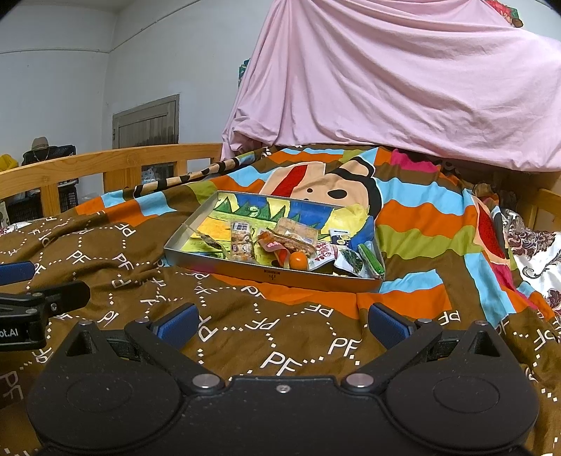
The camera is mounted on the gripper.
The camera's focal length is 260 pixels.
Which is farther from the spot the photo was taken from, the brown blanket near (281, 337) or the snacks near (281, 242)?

That's the snacks.

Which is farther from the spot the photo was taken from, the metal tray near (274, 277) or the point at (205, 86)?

That's the point at (205, 86).

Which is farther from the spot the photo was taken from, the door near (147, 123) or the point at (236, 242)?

That's the door near (147, 123).

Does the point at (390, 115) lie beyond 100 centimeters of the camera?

No

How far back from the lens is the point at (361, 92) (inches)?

That's 30 inches.

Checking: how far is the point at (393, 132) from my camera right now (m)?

Looks like 0.69 meters.

